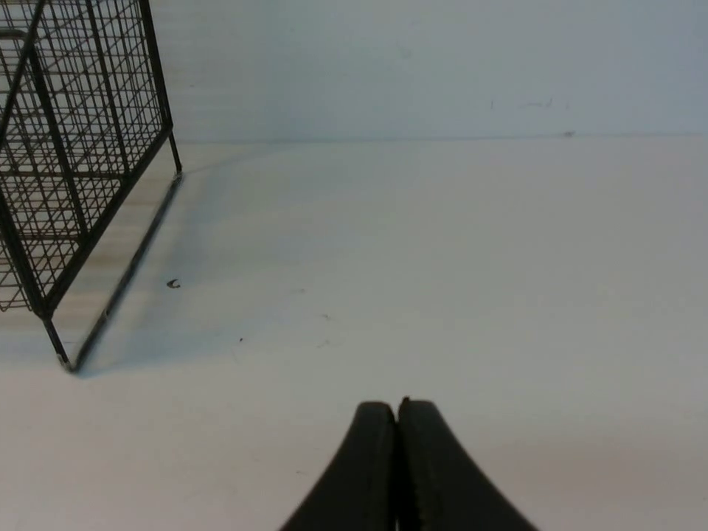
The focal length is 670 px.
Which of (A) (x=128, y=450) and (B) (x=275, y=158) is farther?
(B) (x=275, y=158)

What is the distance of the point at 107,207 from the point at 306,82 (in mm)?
228

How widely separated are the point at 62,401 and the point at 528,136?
0.443m

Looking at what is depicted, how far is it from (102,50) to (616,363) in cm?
40.7

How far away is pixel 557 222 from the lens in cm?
48.4

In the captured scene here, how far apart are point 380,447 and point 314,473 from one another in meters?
0.223

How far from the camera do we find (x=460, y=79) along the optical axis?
1.902ft

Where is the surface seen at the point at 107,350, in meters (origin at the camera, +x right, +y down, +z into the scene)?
(-0.140, 0.049, 0.386)

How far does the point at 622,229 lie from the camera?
0.472 metres

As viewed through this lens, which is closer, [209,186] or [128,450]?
[128,450]

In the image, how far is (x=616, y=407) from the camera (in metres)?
0.332

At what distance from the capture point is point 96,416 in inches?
13.55

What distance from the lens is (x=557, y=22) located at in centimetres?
54.8

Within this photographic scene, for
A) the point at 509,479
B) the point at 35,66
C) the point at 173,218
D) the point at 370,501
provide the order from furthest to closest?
the point at 173,218 → the point at 35,66 → the point at 509,479 → the point at 370,501

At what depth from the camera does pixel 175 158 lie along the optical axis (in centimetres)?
57.8

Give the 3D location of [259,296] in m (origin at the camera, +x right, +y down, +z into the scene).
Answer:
(-0.060, 0.019, 0.426)

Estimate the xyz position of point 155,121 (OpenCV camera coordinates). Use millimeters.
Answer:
(-162, -117, 554)

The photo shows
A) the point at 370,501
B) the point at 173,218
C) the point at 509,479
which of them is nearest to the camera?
the point at 370,501

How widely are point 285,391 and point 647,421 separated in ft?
0.597

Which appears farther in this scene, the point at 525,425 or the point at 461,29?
the point at 461,29

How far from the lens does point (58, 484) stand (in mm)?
308

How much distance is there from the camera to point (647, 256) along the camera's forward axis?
0.443 metres

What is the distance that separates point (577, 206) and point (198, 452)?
1.084 ft
